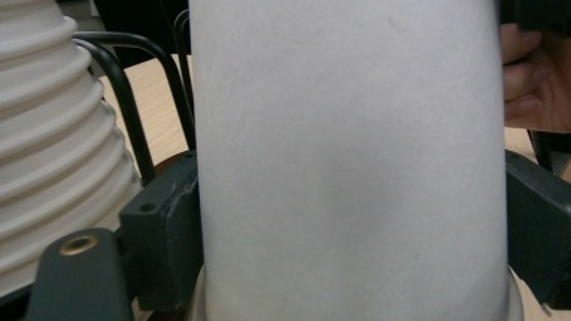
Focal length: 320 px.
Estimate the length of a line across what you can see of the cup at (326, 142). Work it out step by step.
Physical size ≈ 6.5 cm
Edge pixels: (197, 150), (503, 133)
Apparent size = √((503 − 197)² + (150 − 133)²) = 306 px
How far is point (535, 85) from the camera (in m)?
0.15
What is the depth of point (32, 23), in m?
0.10
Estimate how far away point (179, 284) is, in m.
0.07
